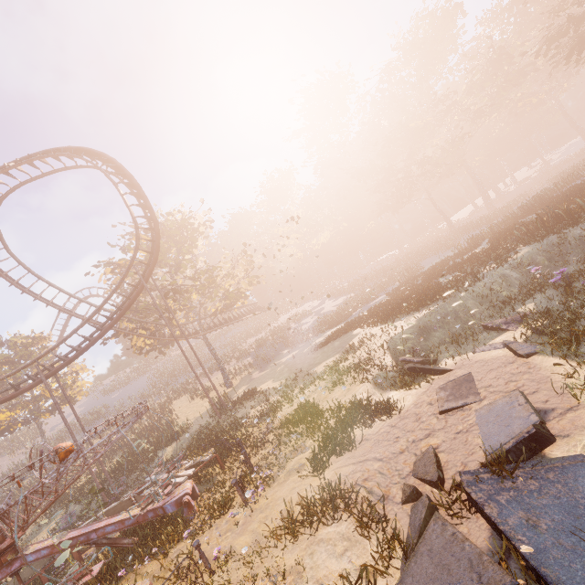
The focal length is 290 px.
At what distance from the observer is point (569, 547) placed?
11.0 feet

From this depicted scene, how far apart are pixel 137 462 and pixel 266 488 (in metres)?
16.5

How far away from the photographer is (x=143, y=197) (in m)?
20.4

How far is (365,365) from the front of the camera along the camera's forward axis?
40.7 feet

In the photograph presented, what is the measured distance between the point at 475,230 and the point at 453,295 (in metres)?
35.4

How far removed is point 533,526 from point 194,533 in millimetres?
8423

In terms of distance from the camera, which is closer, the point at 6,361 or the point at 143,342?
the point at 143,342

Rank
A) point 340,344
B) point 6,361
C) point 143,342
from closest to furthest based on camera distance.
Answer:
point 340,344
point 143,342
point 6,361

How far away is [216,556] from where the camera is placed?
617cm

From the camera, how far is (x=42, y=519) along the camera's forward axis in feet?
70.8

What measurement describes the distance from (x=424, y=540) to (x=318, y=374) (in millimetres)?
13481

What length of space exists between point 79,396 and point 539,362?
144 ft

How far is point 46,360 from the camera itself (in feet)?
113

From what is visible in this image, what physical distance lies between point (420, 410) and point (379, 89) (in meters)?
62.3

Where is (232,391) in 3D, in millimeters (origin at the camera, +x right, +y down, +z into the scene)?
(-6009, 9955, 29359)

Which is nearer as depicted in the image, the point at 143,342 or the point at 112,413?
the point at 143,342

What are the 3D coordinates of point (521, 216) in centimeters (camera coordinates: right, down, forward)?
(2152, -717, 2748)

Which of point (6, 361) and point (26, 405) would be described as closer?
point (6, 361)

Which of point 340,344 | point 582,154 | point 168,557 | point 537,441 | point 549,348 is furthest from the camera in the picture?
point 582,154

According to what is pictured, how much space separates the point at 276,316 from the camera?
58875 millimetres

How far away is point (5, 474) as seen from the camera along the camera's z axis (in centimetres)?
3756

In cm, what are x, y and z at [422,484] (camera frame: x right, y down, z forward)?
(253, 374, 569)

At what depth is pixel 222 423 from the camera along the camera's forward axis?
18.0 m
